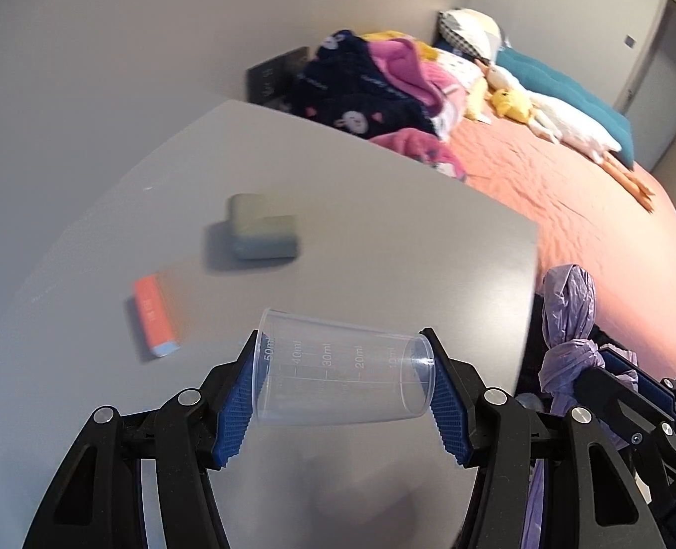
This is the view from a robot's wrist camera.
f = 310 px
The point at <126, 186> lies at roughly 29.8 centimeters from the camera.
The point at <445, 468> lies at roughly 18.3 centimeters from the camera.
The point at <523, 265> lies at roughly 29.0 centimeters from the camera.
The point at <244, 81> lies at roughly 41.4 centimeters from the camera.
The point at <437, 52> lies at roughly 66.7 centimeters from the camera.
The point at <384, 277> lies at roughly 26.6 centimeters from the camera.
